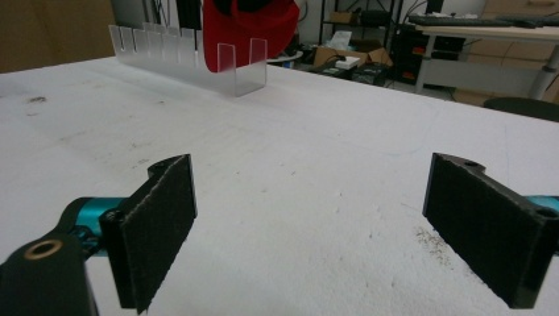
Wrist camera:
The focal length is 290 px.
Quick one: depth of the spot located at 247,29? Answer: 35.5 centimeters
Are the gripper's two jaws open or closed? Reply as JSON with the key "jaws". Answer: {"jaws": "open"}
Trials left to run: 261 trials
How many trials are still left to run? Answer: There are 261 trials left to run.
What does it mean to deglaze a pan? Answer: Loosening browned bits with liquid
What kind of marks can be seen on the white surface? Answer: Small dark specks and brownish smudges
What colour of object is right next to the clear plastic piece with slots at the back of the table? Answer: A red object
